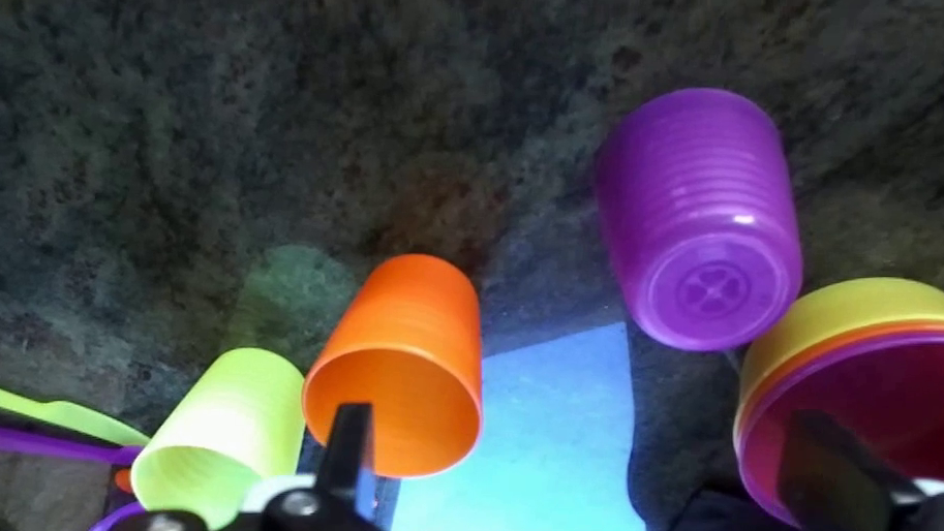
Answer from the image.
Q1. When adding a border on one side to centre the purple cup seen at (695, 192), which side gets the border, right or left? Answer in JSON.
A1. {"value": "right"}

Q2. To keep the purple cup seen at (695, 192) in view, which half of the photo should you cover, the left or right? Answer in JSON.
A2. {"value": "left"}

